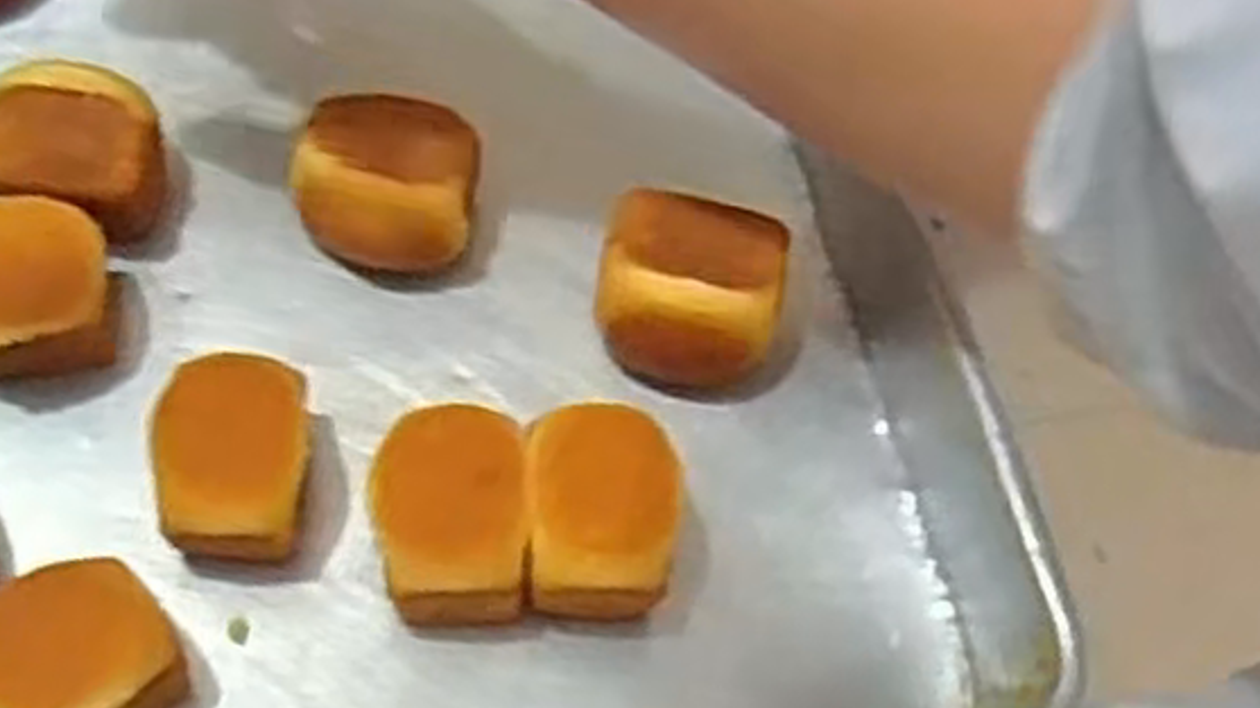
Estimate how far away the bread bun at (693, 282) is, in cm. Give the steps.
Edge pixels: (693, 195), (693, 398)
Real size ~ 6.4 cm
Apparent size = 398 - 195 = 203 px
Focal length ~ 1620 px
Depth = focal length * real size / apparent size = 1620 * 6.4 / 203 = 51.1 cm
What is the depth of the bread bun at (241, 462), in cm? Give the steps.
Edge pixels: (230, 353), (230, 568)
Real size ~ 6.5 cm
Apparent size = 568 - 353 = 215 px
Depth = focal length * real size / apparent size = 1620 * 6.5 / 215 = 49.0 cm
